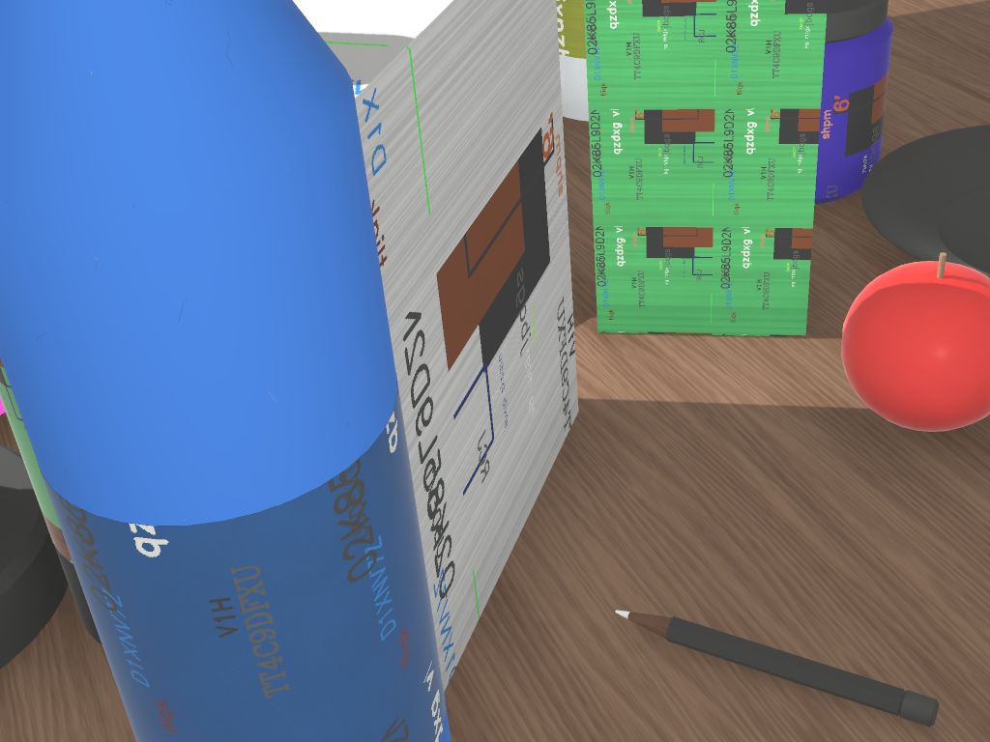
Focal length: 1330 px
Say the depth of the pencil at (792, 668). Report lengths in cm.
43.3 centimeters
distance from camera to the spot at pixel (682, 310) (cm)?
60.2 centimeters
Estimate the camera's range to the spot at pixel (404, 320). Report lengths in cm.
37.1 centimeters
In this picture, how far from the camera is the spot at pixel (385, 598) (cm)?
33.0 centimeters
How far away from the viewer does the spot at pixel (424, 37) sit (cm)?
35.9 centimeters
quick q: the spot at pixel (326, 287) farther from cam than the spot at pixel (581, 240)? Return a boolean.
false
